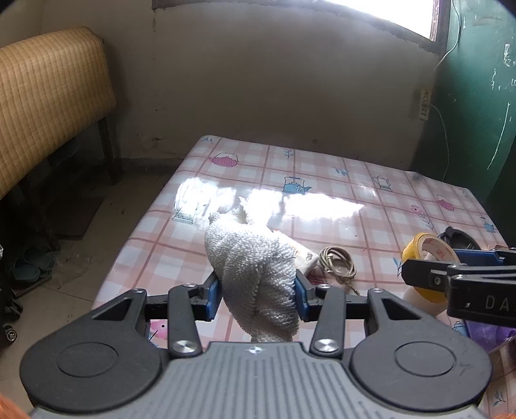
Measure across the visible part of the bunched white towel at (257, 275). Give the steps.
Real span ≈ 4.2 cm
Endpoints: (222, 289), (294, 261)
Span in the image = √((294 - 222)² + (289 - 261)²) = 77 px
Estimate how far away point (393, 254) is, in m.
0.353
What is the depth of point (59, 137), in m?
0.558
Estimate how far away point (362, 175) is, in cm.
53.0
